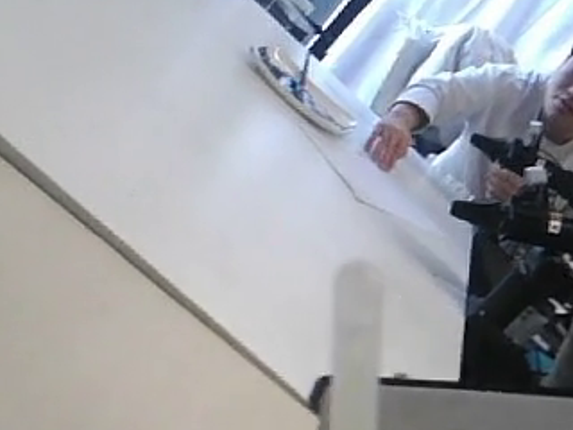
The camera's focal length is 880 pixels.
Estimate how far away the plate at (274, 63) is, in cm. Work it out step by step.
Actual span ≈ 23.9 cm
Edge pixels: (259, 46), (343, 131)
Span in pixels = √((343 − 259)² + (131 − 46)²) = 120 px
Depth = focal length × actual span / span in pixels = 880 × 23.9 / 120 = 175.3 cm
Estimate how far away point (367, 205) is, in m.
1.47
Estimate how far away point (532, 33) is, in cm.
354.0
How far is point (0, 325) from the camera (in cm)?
59.1
